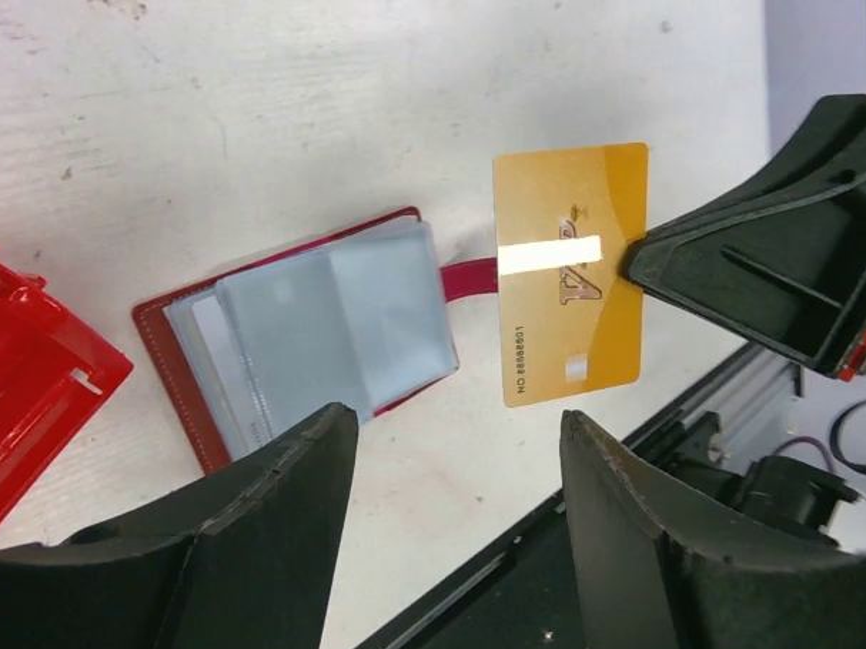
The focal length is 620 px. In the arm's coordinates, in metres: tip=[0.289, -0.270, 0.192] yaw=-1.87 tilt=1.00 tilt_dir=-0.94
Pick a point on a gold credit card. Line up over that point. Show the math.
Gold credit card: pixel (569, 191)
Where the gripper would land: (201, 345)
Offset right in the image ~ 0.063 m
Offset up in the image ~ 0.060 m
Image right, in the arm's axes = (cos(yaw), sin(yaw)) = (cos(-1.87), sin(-1.87)) = (-0.295, -0.956)
Image up, in the arm's axes = (-sin(yaw), cos(yaw)) = (0.956, -0.295)
Move = offset right * image right + offset up * image up = 0.063 * (-0.295, -0.956) + 0.060 * (0.956, -0.295) = (0.039, -0.078) m
Target = tip + move = (0.289, -0.270) + (0.039, -0.078) = (0.328, -0.348) m
Distance to move = sqrt(0.039**2 + (-0.078)**2) = 0.087 m
Lined up already (within 0.02 m)? 0.087 >= 0.02, so no
